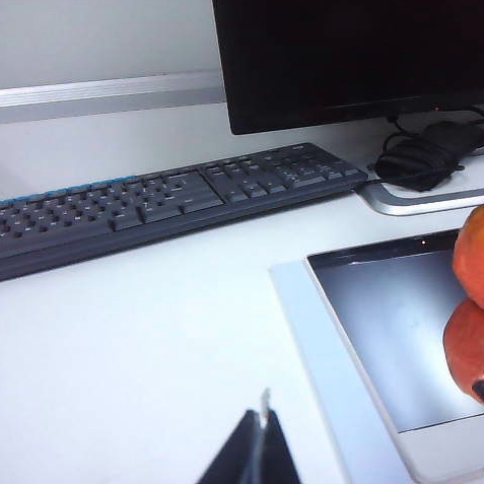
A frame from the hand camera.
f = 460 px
Question: Determine whether the black keyboard at [37, 232] is positioned to the right of the gripper in the frame. Return JSON.
Answer: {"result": false}

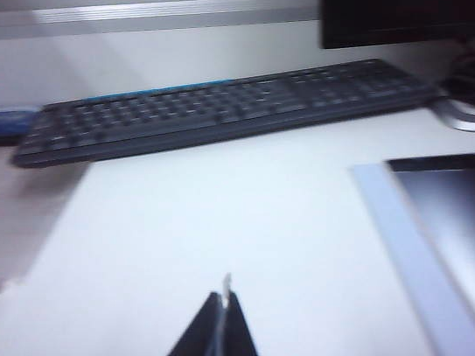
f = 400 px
Question: Determine whether the black keyboard at [94, 129] is positioned to the right of the gripper in the frame. Return JSON.
Answer: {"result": false}

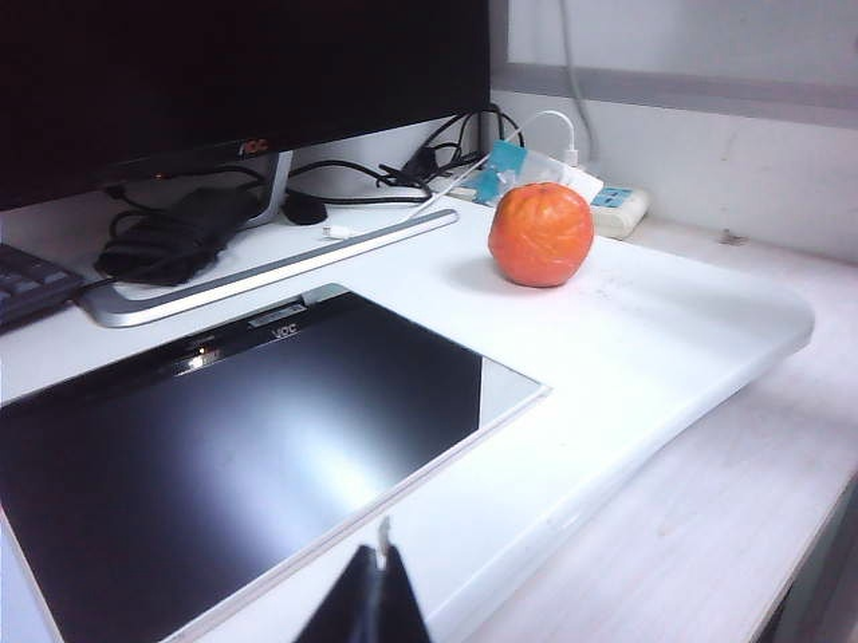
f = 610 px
Question: Determine whether the black keyboard at [36, 287] is positioned to the right of the gripper in the frame. Return JSON.
Answer: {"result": false}

